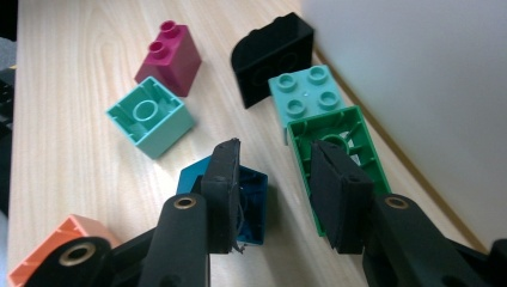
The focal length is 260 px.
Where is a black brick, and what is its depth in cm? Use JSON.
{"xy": [272, 56], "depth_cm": 13.1}
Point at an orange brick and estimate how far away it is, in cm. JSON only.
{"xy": [52, 239], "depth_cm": 10.1}
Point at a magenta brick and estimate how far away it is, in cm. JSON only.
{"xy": [170, 61], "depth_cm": 14.0}
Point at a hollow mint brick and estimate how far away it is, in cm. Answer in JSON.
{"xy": [148, 116], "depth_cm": 14.3}
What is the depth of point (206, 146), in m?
0.146
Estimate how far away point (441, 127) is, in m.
0.087
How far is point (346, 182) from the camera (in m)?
0.069
